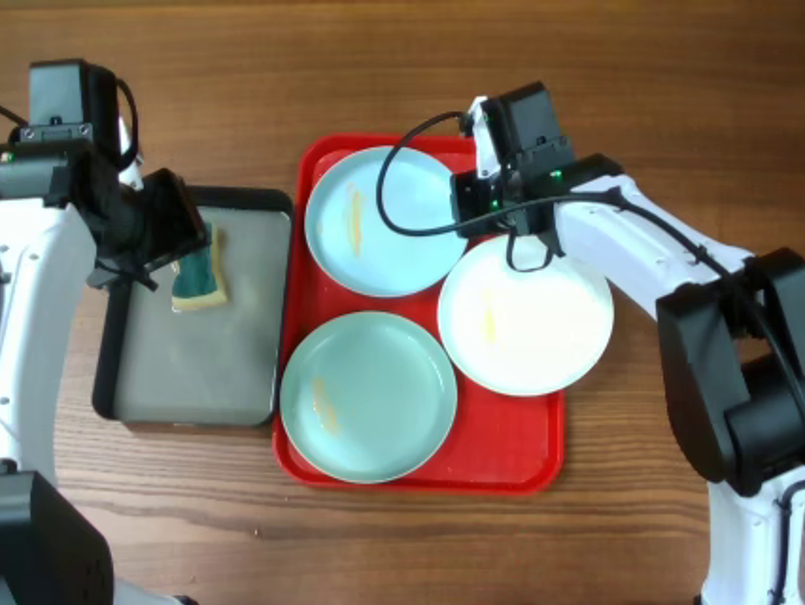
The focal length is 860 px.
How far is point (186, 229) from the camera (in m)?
0.71
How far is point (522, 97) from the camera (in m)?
0.73
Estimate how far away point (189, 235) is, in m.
0.71
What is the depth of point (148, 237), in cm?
68.0
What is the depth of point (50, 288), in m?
0.49
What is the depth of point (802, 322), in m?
0.52
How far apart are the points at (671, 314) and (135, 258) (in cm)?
42.1
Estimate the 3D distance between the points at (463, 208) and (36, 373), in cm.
48.9
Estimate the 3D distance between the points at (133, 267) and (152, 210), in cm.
5.4
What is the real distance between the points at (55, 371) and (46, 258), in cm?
6.5
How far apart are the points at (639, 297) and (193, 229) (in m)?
0.36
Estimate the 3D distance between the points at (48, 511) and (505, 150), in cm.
50.2
